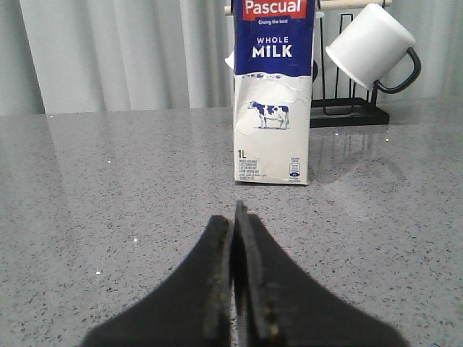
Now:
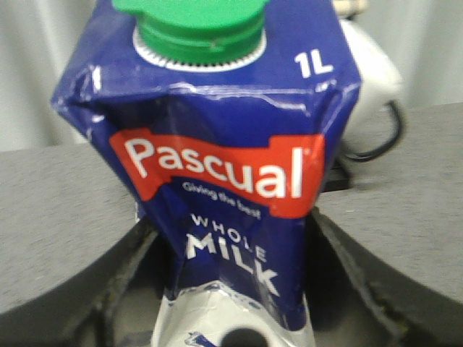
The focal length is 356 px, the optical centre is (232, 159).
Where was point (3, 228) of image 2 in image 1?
[153, 132]
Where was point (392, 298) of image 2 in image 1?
on the gripper
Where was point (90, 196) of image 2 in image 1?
[203, 124]
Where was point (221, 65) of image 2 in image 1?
out of view
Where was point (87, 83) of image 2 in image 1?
out of view
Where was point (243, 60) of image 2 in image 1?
out of view
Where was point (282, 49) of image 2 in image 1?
out of view
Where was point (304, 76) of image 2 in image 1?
out of view
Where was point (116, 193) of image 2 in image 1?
[219, 123]
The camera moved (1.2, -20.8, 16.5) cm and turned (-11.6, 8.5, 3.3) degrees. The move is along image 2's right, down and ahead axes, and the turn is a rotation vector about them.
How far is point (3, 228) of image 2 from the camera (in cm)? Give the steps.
In image 1: (153, 132)
Lens distortion: small
With the camera's turn undone = (153, 132) rotated by (11.6, -8.5, -3.3) degrees = (87, 61)
Parallax in y = 61 - 228 = -167 px
Pixels from centre = 61 - 159 = -98 px
Depth = (focal length * move down - pixels from centre * move ahead) / parallax = (356 * (-20.8) - (-98) * 16.5) / (-167) = (-7404.8 - (-1617)) / (-167) = -5787.8 / (-167) = 34.7 cm
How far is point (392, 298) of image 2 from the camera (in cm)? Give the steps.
In image 1: it moves with the camera, so can't triangulate
Depth by eye: about 6.5 cm
